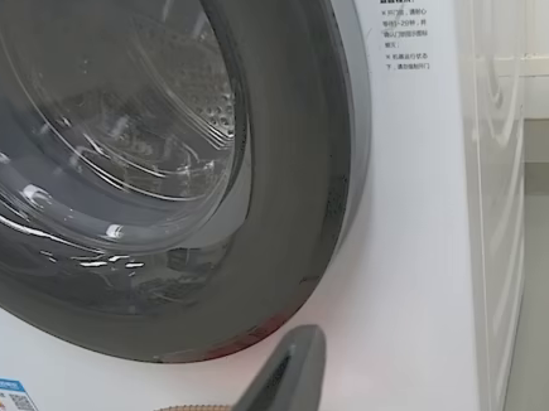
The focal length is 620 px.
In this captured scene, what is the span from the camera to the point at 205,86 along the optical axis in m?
0.505

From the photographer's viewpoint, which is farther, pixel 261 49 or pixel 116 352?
pixel 116 352

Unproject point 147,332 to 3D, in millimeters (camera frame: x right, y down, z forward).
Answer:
(-105, 108, 556)

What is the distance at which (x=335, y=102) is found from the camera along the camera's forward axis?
0.383 meters

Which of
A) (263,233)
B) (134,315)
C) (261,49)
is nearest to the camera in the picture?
(261,49)

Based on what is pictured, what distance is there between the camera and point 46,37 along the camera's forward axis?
56.6 centimetres

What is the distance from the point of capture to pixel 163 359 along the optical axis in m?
0.569

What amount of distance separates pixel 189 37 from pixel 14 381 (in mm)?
464

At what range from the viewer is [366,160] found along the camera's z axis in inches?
16.99

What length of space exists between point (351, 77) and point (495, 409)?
1.251 feet

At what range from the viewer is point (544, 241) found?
3.223ft

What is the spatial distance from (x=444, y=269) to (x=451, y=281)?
12 millimetres

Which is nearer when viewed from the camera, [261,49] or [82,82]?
[261,49]

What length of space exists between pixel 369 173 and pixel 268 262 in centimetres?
10.0

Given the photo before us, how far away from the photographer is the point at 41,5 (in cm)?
55.2

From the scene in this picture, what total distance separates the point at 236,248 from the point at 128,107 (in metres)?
0.163

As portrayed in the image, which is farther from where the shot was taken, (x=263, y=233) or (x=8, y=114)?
(x=8, y=114)

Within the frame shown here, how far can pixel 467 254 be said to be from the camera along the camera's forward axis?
43.8 centimetres

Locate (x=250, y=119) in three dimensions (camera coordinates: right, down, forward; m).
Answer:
(-0.015, -0.056, 0.433)

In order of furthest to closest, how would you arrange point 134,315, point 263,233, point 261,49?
point 134,315
point 263,233
point 261,49

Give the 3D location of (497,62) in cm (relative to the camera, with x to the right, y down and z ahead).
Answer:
(18.8, -12.4, 51.5)

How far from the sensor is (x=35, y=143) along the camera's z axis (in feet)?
2.056

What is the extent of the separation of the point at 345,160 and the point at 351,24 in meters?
0.083
